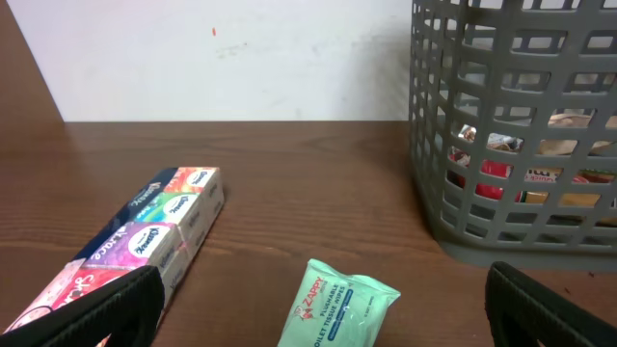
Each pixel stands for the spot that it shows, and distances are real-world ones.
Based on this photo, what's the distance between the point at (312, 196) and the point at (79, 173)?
36.7 cm
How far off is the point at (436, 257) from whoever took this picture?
Depth: 31.6 cm.
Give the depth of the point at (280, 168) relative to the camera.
Roughly 47.5 cm.
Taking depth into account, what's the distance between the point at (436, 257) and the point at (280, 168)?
Somewhere around 25.3 cm.
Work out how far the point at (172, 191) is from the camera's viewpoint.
Approximately 33.8 cm.
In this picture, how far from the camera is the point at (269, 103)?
Around 61.2 cm.
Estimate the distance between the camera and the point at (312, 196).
Roughly 41.2 cm from the viewpoint.
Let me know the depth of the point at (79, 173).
It's roughly 47.9 cm from the lens.
